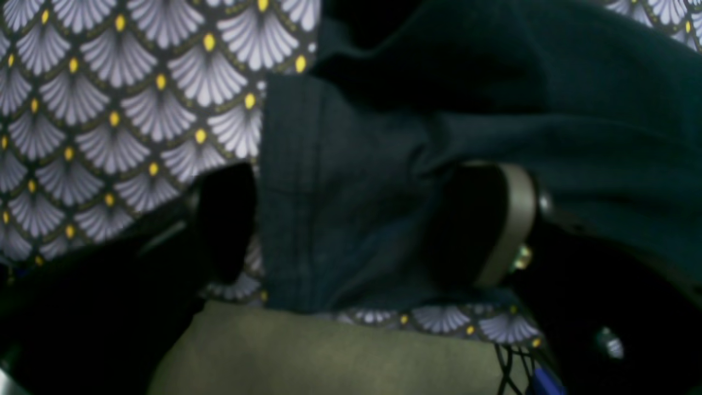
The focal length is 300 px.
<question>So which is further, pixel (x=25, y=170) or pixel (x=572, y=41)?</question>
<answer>pixel (x=25, y=170)</answer>
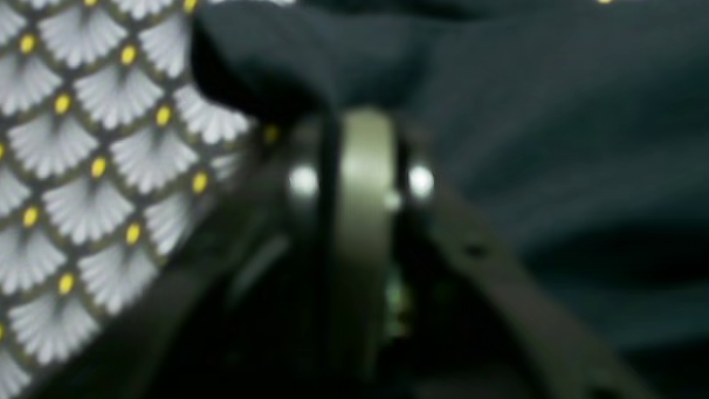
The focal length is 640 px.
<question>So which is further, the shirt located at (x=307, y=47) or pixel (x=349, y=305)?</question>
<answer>the shirt located at (x=307, y=47)</answer>
